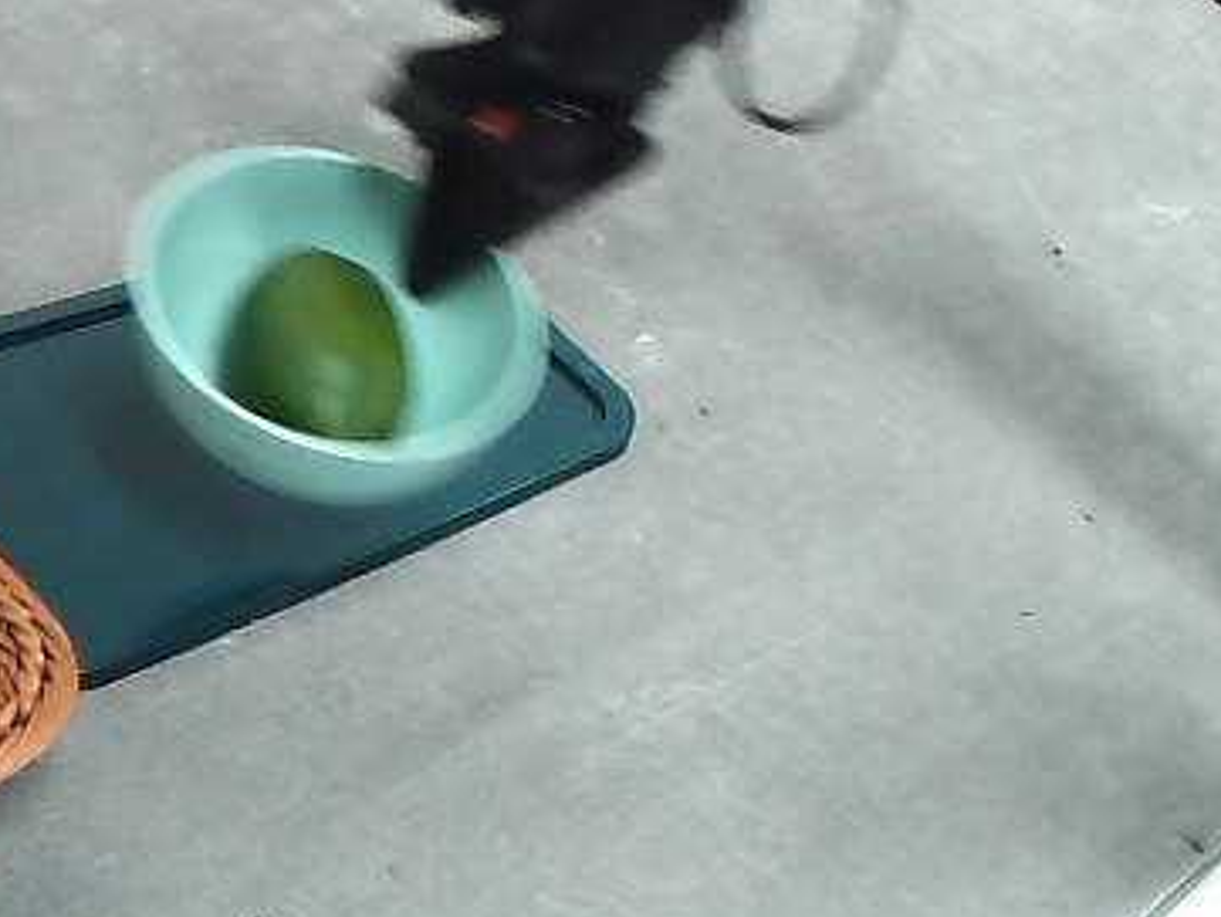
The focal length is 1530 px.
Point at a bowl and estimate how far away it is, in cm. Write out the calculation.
Position in the image: (224, 214)
Edges: (150, 191), (479, 451)
Span in pixels = sqrt((479 - 150)^2 + (451 - 191)^2) = 419 px
Real span: about 13.6 cm
Distance = focal length * real span / span in pixels = 1530 * 13.6 / 419 = 49.7 cm
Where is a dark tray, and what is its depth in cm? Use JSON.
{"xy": [32, 414], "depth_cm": 54.1}
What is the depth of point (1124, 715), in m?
0.56
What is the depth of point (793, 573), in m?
0.57
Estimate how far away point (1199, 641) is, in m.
0.60
